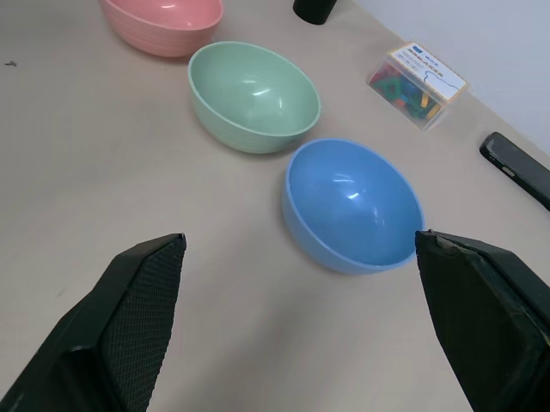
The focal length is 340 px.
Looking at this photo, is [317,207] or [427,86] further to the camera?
[427,86]

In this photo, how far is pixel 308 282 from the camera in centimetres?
29.1

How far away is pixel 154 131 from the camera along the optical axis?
323mm

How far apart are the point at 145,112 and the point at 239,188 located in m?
0.12

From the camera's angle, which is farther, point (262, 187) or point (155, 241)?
point (262, 187)

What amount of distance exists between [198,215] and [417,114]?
0.38 m

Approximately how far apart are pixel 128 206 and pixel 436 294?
247mm

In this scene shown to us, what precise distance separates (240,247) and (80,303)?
22.5 centimetres

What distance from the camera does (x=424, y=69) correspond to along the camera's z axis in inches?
19.63

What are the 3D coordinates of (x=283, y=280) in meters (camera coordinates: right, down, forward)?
(0.011, 0.063, 0.284)

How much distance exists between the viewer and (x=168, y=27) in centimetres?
32.6

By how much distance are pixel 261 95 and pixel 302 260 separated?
0.645 feet

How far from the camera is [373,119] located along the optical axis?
18.59 inches

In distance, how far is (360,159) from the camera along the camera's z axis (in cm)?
34.3

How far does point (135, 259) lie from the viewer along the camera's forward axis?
0.247ft

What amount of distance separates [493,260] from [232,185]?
0.866 ft

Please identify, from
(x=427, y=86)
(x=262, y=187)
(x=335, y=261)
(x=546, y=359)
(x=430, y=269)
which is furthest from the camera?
(x=427, y=86)

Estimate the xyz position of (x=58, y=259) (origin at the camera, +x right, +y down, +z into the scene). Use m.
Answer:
(-0.149, 0.038, 0.236)

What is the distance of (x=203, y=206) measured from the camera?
0.30m

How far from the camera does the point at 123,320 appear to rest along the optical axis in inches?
2.48

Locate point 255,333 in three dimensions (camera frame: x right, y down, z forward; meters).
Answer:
(-0.011, 0.096, 0.252)

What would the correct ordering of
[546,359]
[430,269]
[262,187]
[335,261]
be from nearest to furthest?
[546,359] → [430,269] → [335,261] → [262,187]

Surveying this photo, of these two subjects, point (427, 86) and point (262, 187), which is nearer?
point (262, 187)
